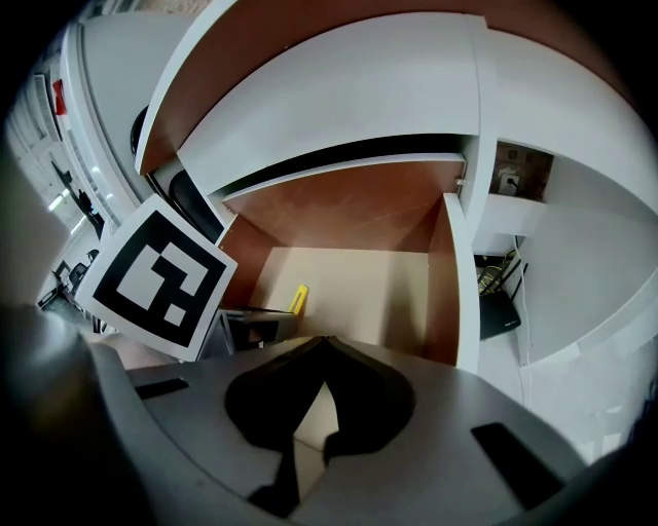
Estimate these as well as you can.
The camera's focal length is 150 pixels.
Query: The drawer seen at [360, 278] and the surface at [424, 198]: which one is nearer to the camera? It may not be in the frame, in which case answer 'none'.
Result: The surface at [424, 198].
